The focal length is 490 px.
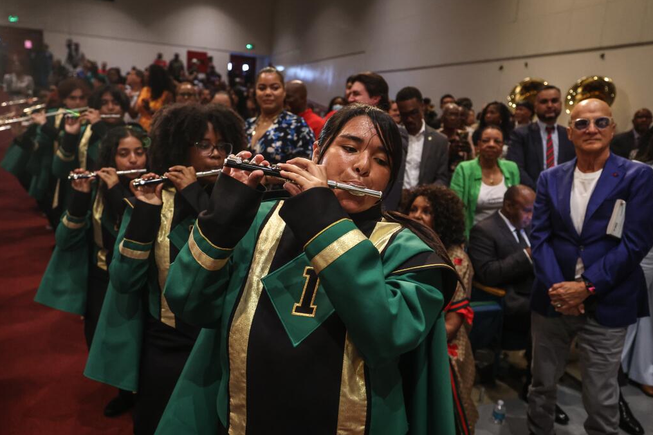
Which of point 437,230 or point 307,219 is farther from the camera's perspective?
point 437,230

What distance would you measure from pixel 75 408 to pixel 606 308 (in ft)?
9.74

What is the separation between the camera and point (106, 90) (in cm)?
428

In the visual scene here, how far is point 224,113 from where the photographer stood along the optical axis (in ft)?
7.04

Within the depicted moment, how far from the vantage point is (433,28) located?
10348mm

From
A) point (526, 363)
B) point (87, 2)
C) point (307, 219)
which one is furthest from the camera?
point (87, 2)

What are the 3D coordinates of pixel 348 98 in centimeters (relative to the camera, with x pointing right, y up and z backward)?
(15, 82, -336)

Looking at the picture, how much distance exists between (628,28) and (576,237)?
5351 mm

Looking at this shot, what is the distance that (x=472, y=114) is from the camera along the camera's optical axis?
313 inches

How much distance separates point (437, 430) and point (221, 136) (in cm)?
144

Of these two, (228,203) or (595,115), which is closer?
(228,203)

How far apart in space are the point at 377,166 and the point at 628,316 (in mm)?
1809

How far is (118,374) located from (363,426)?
130 cm

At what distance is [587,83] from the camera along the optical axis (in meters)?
6.66

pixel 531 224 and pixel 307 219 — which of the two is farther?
pixel 531 224

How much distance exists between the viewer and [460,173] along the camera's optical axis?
3.97 meters

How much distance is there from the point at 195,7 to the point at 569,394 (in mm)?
19389

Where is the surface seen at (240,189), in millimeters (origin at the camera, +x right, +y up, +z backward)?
(-196, 63, -1103)

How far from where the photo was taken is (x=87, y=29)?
1723 centimetres

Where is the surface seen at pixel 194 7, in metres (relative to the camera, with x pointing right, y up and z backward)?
(-5.13, 8.16, -18.93)

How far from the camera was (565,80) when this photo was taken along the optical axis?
23.5 feet

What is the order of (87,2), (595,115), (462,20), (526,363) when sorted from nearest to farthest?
(595,115) → (526,363) → (462,20) → (87,2)

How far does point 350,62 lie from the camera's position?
1420 centimetres
